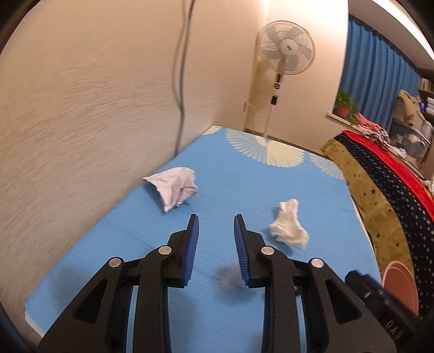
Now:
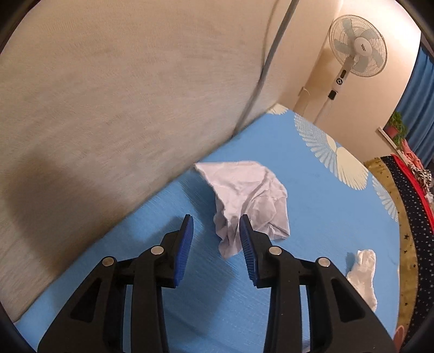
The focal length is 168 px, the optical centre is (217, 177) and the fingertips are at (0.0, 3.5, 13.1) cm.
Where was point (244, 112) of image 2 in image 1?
[177, 139]
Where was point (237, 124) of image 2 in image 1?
[175, 148]
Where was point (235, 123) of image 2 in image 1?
[174, 148]
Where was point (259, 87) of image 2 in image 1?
[183, 121]
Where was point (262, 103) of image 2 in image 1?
[194, 130]
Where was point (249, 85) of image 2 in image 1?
[174, 123]
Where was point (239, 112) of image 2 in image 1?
[173, 140]
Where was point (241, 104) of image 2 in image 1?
[172, 134]
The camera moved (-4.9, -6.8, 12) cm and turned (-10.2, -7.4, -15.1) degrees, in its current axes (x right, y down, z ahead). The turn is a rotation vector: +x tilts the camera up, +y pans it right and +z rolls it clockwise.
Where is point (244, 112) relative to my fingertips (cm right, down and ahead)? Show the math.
Match in image 1: (177, 139)
Lens distortion: too large to triangulate
Depth ≈ 23.5 cm
Right of the camera ≈ 4.1 cm
Down from the camera ≈ -9.8 cm
Offset = (right, down, depth) - fingertips = (4.1, -9.8, 23.5) - (0.0, 3.5, 13.1) = (4.1, -13.3, 10.4) cm
Between the fingers? no
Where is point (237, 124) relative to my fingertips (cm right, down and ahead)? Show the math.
Match in image 1: (175, 148)
Lens distortion: too large to triangulate
Depth ≈ 24.3 cm
Right of the camera ≈ 3.1 cm
Down from the camera ≈ -8.0 cm
Offset = (right, down, depth) - fingertips = (3.1, -8.0, 24.3) - (0.0, 3.5, 13.1) = (3.1, -11.5, 11.2) cm
Between the fingers? no
